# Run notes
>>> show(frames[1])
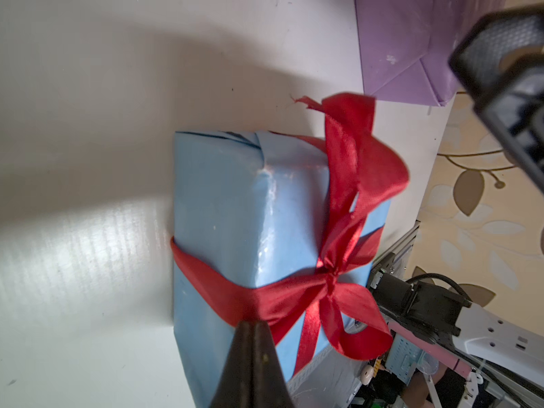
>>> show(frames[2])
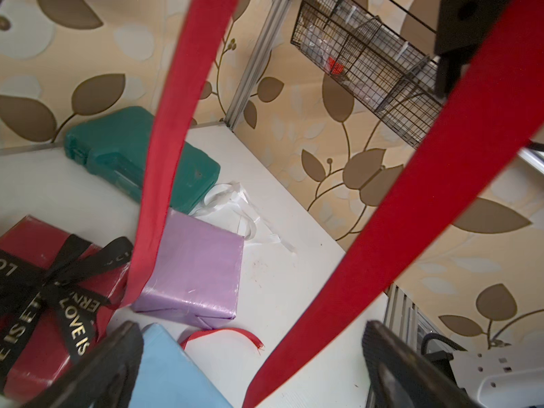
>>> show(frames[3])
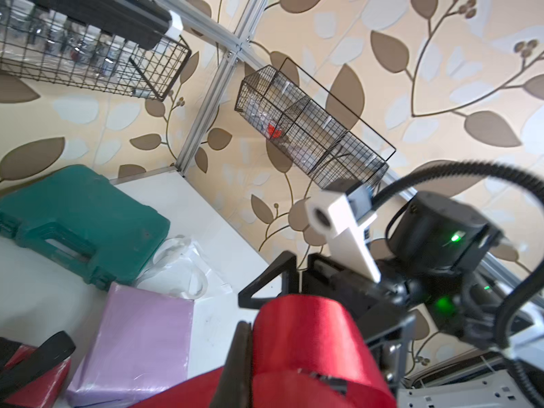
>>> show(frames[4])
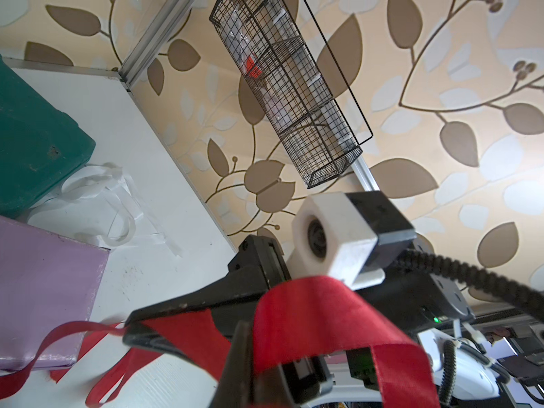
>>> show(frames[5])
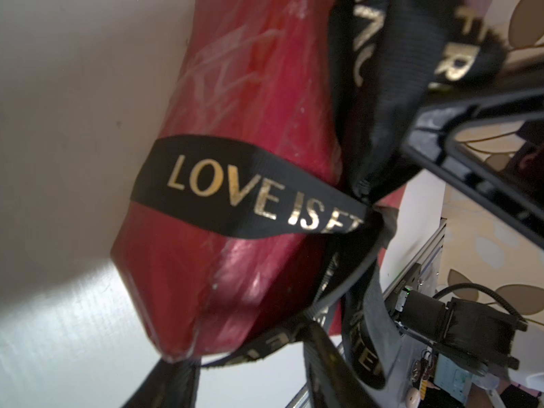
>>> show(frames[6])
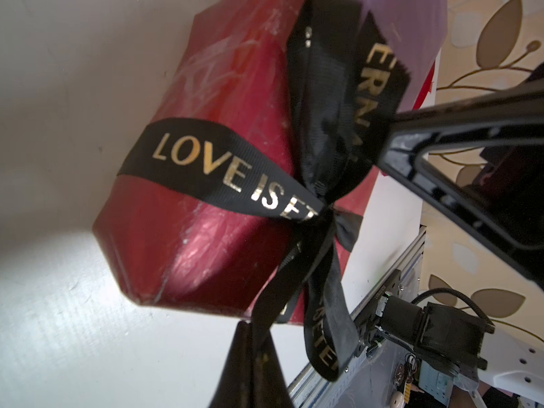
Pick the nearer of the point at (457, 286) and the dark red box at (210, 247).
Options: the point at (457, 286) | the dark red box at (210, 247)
the dark red box at (210, 247)
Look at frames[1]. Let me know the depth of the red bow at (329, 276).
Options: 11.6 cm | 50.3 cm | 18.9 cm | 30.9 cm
11.6 cm
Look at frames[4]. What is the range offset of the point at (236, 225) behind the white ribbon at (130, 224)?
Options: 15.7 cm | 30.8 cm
30.8 cm
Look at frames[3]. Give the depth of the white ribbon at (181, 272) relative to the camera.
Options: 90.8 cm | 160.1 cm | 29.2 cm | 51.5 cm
51.5 cm
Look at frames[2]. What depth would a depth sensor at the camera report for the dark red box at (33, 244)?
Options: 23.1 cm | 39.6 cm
23.1 cm
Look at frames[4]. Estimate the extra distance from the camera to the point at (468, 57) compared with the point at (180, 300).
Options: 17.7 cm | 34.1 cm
34.1 cm
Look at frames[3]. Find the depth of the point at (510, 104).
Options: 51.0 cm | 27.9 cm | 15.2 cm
51.0 cm
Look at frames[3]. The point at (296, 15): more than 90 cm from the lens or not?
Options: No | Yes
No
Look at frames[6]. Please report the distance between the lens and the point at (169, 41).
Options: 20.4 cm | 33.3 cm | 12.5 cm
12.5 cm
